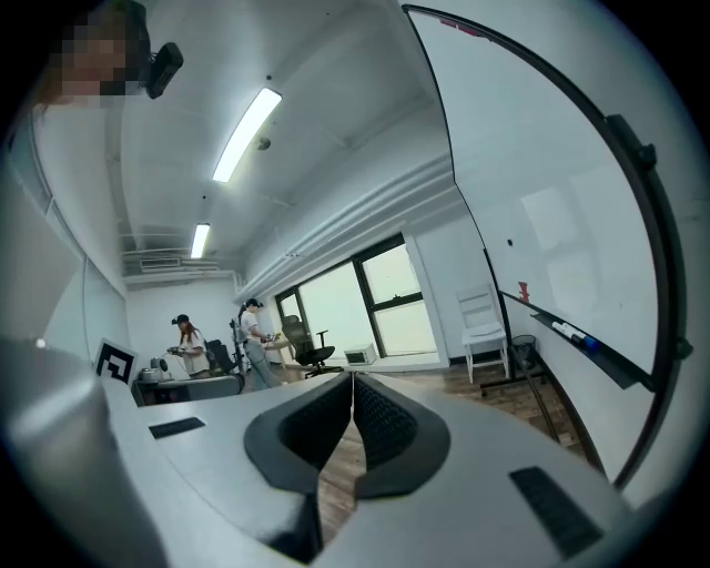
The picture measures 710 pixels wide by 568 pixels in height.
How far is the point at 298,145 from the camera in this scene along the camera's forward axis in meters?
1.96

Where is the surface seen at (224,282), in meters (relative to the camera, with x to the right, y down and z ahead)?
(-3.625, -0.171, 4.023)

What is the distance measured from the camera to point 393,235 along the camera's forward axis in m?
2.31

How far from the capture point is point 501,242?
2.136 ft

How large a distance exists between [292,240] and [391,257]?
184.2 centimetres

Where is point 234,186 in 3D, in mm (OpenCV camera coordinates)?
(-1986, -1691, 2191)

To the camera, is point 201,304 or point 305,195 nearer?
point 305,195

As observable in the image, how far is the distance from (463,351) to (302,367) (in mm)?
3195

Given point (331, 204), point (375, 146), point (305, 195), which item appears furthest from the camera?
point (305, 195)

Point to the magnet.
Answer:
[524, 291]

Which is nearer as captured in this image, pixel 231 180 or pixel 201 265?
pixel 231 180

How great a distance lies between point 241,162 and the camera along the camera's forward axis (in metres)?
1.83

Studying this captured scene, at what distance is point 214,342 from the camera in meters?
3.37

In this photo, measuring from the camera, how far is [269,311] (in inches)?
157.05

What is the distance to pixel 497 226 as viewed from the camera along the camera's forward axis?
63.6 centimetres

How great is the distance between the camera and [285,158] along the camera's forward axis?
82.29 inches

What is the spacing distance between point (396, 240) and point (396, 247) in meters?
0.11

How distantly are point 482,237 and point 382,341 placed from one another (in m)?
2.04
